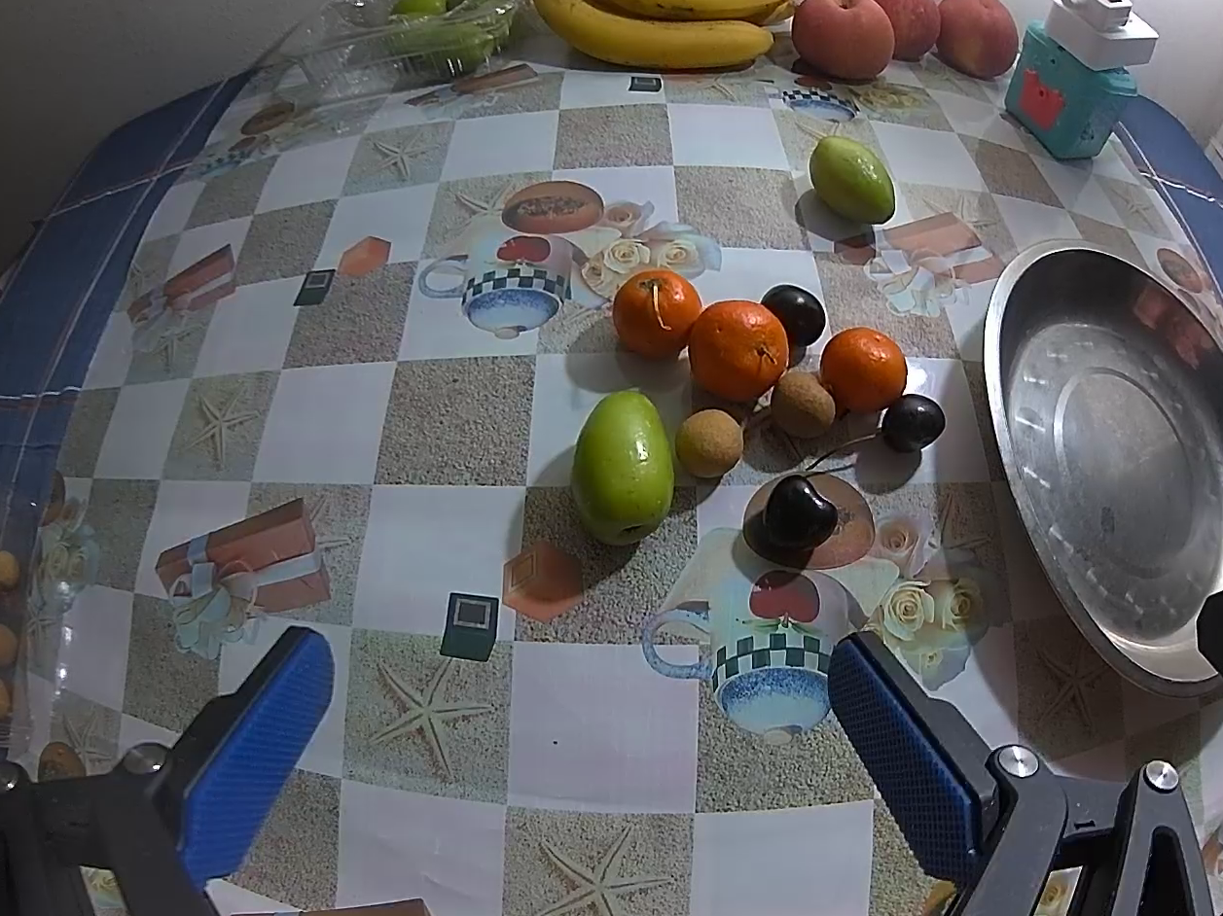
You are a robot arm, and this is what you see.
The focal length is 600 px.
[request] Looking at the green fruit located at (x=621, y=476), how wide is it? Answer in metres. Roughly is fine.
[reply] 0.03 m
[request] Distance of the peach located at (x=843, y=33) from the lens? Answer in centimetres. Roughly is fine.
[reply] 29 cm
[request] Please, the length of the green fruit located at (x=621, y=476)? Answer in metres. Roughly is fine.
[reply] 0.06 m
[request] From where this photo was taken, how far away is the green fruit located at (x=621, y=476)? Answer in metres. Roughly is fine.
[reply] 0.20 m
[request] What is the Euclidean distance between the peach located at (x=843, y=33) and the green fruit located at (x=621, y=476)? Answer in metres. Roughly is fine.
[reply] 0.34 m
